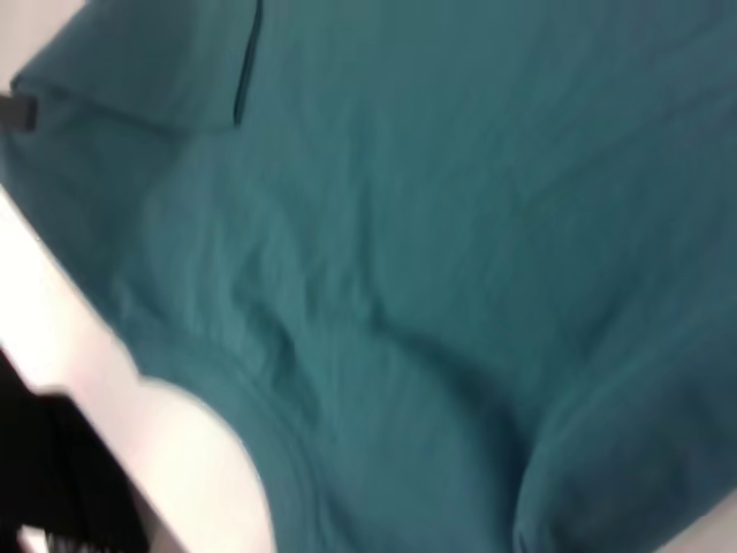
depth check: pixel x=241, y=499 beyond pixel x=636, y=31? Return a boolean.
true
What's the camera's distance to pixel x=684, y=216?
roughly 222 mm
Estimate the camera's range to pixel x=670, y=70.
roughly 233 mm
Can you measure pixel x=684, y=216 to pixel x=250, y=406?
roughly 198 mm
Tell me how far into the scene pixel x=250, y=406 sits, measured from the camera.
roughly 318 mm
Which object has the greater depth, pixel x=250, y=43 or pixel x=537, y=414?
pixel x=250, y=43
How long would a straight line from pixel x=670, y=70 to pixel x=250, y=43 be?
roughly 237 mm
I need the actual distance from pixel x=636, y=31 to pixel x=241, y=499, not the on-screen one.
roughly 254 mm
